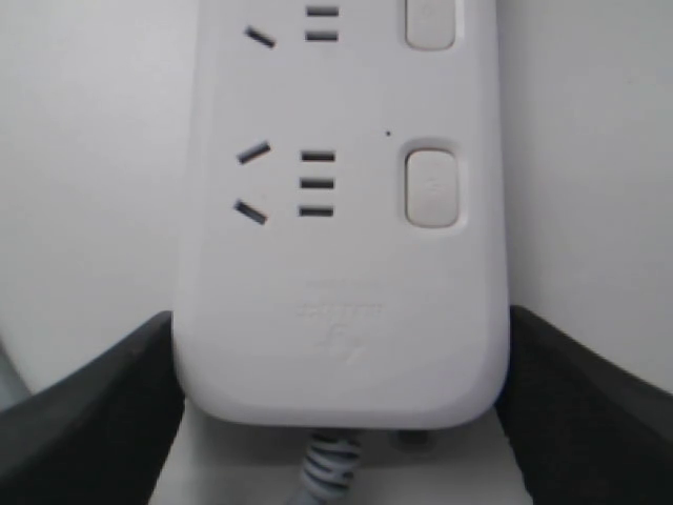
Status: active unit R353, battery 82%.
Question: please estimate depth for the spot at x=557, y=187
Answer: 5.6 inches

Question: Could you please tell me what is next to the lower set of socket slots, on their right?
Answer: A rounded rectangular switch is to the right of the lower set of slots.

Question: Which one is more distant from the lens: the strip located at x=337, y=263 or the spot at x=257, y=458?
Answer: the spot at x=257, y=458

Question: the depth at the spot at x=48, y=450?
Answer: 2.5 inches

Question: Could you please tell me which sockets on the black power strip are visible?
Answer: The power strip is actually white, and the slots of its sockets are visible on the left and middle of its face.

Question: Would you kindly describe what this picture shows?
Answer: A white power strip with socket slots and switches lies on a pale surface, with dark gripper fingers on either side of its near end and a grey cord below it.

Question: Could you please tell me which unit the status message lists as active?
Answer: The active unit is R353.

